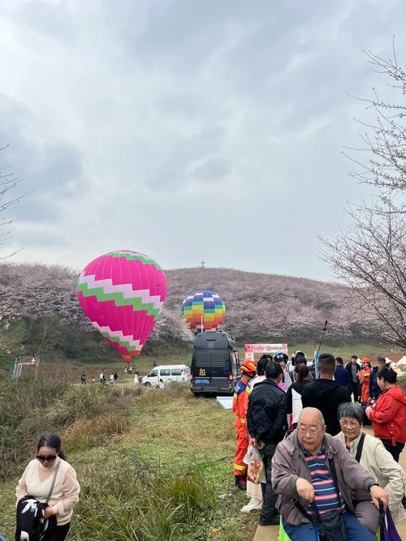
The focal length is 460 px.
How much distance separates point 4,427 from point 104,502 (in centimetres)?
773

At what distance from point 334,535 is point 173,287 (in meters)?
60.7

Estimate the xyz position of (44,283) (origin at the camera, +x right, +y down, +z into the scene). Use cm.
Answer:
(-1486, 122, 4262)

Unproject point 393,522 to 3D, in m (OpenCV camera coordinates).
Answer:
(1.34, 1.78, 3.21)

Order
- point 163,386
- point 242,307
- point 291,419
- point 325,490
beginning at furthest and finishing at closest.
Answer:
1. point 242,307
2. point 163,386
3. point 291,419
4. point 325,490

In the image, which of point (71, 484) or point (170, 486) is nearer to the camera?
point (71, 484)

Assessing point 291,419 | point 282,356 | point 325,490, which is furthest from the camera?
point 282,356

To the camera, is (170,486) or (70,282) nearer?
(170,486)

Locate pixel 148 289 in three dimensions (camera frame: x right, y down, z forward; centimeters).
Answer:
(-254, 90, 2109)

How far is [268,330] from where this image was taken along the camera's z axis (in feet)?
180

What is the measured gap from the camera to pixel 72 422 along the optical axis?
12.7 metres

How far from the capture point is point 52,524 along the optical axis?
3.91 m

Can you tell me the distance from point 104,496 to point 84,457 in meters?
3.41

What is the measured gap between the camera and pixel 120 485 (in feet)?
20.0

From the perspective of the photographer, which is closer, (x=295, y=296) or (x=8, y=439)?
(x=8, y=439)

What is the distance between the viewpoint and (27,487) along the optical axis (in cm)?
399

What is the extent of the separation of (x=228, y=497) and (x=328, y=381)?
8.14ft

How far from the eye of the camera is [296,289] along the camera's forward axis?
67.0 metres

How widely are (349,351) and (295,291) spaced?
813 inches

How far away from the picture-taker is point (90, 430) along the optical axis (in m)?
11.0

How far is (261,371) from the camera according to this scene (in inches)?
271

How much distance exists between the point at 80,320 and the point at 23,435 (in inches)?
1125

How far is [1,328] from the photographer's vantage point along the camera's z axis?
24.2 meters
